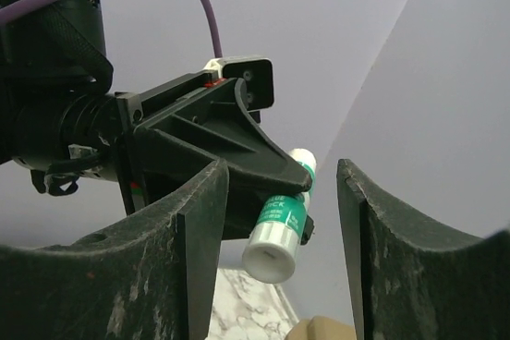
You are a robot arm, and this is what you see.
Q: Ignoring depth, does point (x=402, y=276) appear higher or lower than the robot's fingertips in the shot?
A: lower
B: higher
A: A: lower
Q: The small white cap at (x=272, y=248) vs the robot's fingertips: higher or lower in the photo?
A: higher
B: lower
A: B: lower
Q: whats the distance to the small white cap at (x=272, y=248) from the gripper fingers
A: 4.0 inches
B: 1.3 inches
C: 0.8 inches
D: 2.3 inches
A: B: 1.3 inches
